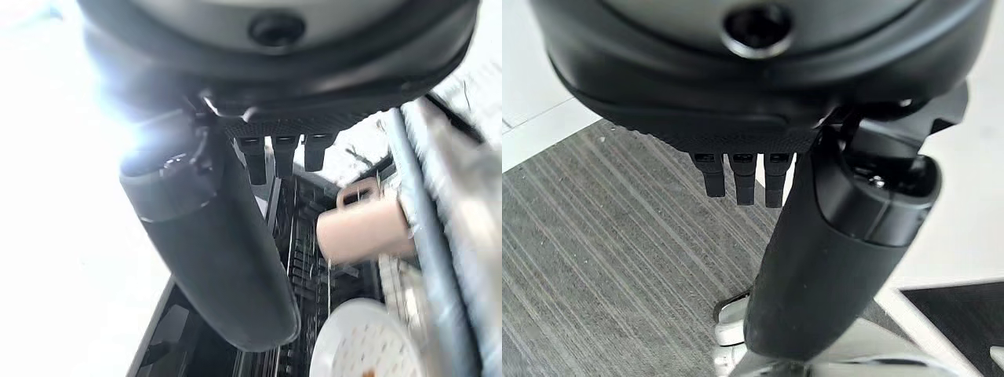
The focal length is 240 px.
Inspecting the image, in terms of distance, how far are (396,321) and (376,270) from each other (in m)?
0.137

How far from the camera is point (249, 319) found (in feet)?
0.283

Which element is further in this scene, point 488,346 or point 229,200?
point 488,346

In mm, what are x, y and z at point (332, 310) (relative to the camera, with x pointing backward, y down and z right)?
(-425, 204, 150)

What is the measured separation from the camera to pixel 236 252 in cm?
7.3

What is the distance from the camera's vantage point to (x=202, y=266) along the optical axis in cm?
7.2

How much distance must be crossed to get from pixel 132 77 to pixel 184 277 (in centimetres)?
5.6

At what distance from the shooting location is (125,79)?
0.050 m

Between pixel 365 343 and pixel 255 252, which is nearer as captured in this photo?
pixel 255 252

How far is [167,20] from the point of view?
4.3 centimetres

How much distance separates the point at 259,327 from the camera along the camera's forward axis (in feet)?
0.293

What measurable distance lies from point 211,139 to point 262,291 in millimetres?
55

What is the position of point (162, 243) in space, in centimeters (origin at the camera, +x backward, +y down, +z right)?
(-6.8, 1.3, -2.5)

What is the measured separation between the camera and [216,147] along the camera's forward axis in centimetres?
6.0

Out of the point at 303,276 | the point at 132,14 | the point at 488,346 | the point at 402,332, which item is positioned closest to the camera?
the point at 132,14

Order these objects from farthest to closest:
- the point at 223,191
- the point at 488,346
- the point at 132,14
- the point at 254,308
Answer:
the point at 488,346, the point at 254,308, the point at 223,191, the point at 132,14

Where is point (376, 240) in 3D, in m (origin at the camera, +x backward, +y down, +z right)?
(-0.323, 0.060, 0.174)

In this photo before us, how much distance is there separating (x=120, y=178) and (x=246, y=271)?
0.151 feet

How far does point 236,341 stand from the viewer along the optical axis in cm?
9.1

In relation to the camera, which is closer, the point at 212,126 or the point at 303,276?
the point at 212,126

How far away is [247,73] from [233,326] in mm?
83

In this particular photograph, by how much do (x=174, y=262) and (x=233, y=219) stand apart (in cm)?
2.3

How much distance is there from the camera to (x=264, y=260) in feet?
0.261
